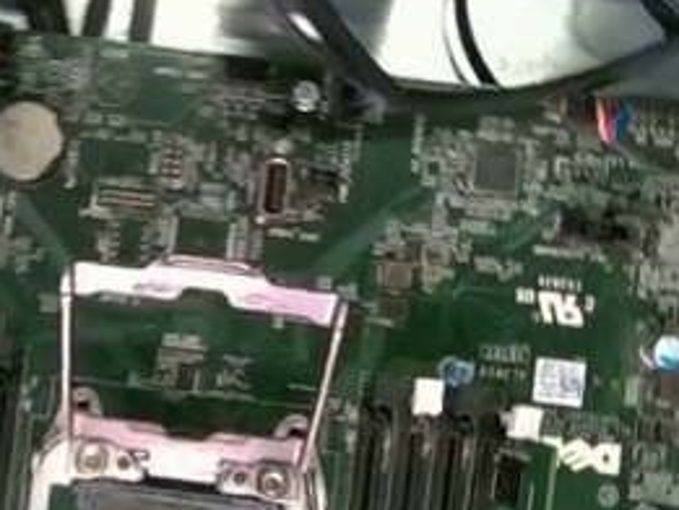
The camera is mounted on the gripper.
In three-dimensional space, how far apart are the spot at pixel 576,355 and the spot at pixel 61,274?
Around 13.5 centimeters.
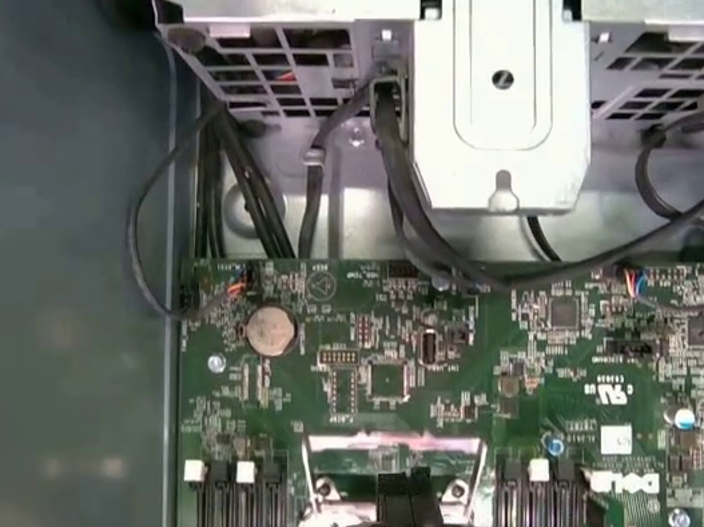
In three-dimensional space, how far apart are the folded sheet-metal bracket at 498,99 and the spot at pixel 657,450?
Around 16.7 centimeters.
